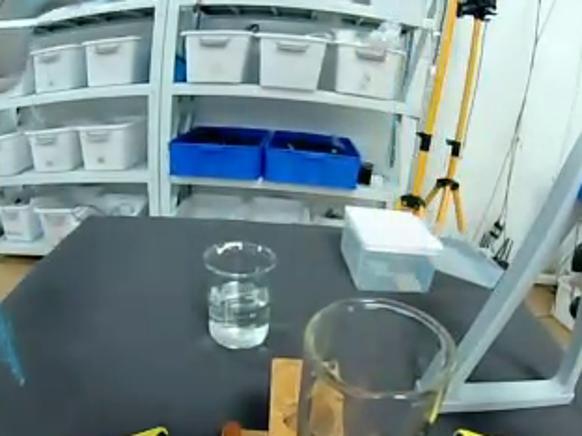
(1) Is the spot at (485, 123) at less than 1 metre from the camera? Return a boolean.
Solution: false
(2) Which sits in front relative to the camera, the spot at (540, 168) or the spot at (62, 390)?
Solution: the spot at (62, 390)
(3) Camera-to-spot at (573, 379) range?
Solution: approx. 0.28 metres
